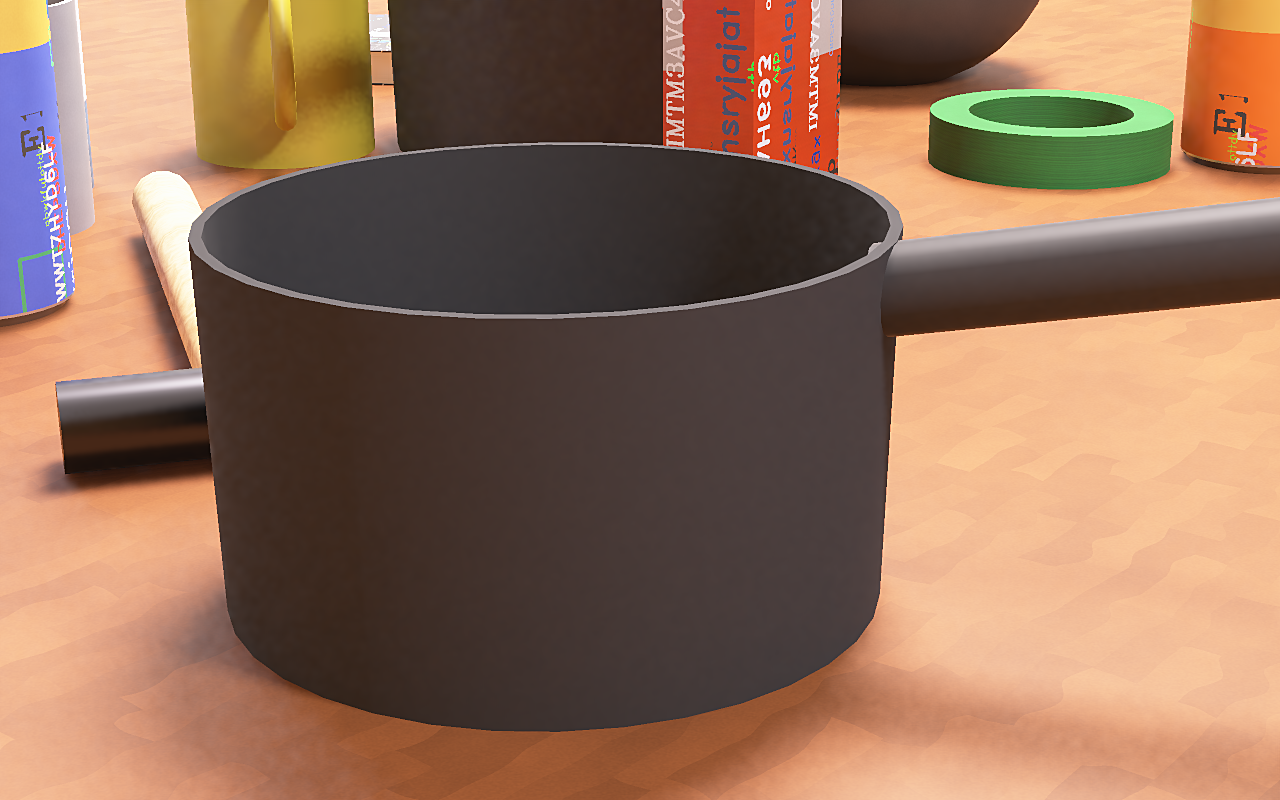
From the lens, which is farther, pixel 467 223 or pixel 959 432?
pixel 959 432

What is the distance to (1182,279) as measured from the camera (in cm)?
45.6

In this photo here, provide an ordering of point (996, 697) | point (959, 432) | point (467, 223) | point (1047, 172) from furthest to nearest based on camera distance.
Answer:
1. point (1047, 172)
2. point (959, 432)
3. point (467, 223)
4. point (996, 697)

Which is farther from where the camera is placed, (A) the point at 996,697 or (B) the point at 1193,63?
(B) the point at 1193,63

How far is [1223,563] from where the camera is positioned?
1.787 ft

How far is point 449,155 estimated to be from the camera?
1.901 feet

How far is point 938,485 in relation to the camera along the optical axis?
59.8 cm

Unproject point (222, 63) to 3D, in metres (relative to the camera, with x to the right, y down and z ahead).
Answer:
(-0.193, -0.156, 0.975)

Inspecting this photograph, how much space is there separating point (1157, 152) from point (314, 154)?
1.275 ft

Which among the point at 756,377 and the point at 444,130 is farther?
the point at 444,130

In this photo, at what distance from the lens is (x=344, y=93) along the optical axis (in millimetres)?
991

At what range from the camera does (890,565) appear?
1.787ft

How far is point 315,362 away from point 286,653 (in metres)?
0.076

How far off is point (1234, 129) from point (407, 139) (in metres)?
0.385

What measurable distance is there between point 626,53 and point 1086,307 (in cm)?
50.2

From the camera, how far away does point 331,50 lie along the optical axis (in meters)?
0.980

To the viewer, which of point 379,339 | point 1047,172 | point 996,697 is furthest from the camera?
point 1047,172

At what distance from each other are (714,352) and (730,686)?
0.080 m

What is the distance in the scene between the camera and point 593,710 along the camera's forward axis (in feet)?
1.507

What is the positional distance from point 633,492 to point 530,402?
3.0cm

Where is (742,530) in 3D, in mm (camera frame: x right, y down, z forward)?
(22, 28, 457)

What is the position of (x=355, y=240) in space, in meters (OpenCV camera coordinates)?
(-0.077, -0.043, 0.571)

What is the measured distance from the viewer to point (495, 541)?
44.5 cm
